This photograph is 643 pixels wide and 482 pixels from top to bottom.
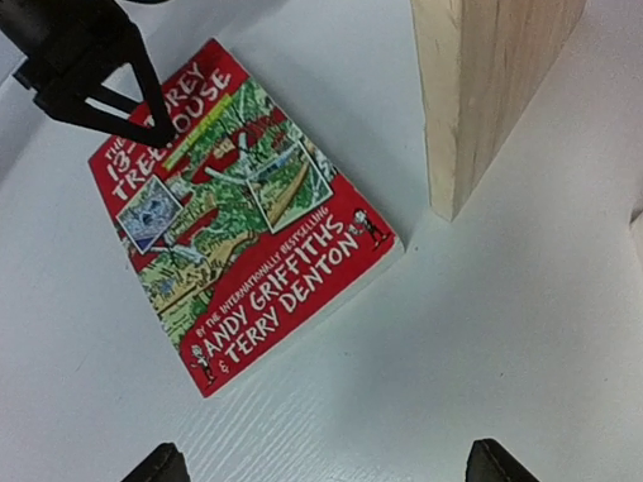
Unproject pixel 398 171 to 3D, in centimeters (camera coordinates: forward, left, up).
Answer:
(23.9, -4.3, 3.9)

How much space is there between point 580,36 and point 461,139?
0.18 m

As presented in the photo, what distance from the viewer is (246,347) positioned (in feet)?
0.69

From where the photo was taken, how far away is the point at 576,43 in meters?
0.24

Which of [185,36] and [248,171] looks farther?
[185,36]

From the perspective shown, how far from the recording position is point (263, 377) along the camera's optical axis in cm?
22.2

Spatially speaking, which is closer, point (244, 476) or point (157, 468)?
point (157, 468)

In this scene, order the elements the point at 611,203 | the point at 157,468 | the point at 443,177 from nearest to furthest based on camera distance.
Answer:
1. the point at 157,468
2. the point at 443,177
3. the point at 611,203

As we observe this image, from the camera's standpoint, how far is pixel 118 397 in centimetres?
24.0

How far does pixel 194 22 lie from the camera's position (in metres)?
0.33

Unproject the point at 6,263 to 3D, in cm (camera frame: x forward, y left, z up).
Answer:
(30.4, 26.7, -1.8)

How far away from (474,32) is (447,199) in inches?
4.16

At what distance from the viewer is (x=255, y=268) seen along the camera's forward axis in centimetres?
22.3

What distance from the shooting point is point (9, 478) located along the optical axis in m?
0.24

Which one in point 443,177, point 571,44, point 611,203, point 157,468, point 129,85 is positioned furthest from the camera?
point 129,85

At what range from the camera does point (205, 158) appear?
0.834 ft

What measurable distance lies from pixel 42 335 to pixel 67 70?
0.629 ft

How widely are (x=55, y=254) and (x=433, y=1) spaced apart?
310 millimetres

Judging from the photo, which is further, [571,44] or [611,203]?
[571,44]

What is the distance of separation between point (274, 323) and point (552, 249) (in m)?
0.15

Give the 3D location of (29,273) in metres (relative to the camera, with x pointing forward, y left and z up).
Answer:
(0.292, 0.232, -0.025)

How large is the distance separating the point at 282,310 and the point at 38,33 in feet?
0.67

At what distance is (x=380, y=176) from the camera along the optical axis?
0.24 meters
